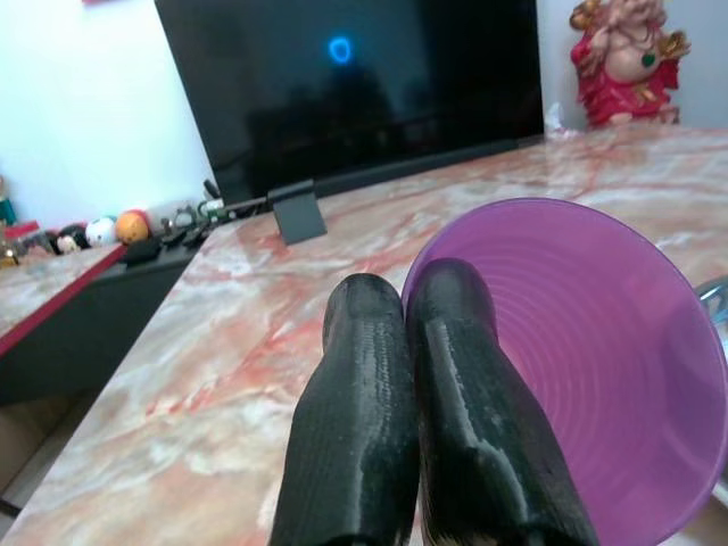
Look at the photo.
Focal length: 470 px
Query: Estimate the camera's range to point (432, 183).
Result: 0.805 m
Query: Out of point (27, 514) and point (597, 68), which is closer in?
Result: Point (27, 514)
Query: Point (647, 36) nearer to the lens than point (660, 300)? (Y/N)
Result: N
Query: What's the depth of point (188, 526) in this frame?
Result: 0.256 m
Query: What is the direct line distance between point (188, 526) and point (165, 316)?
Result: 0.328 m
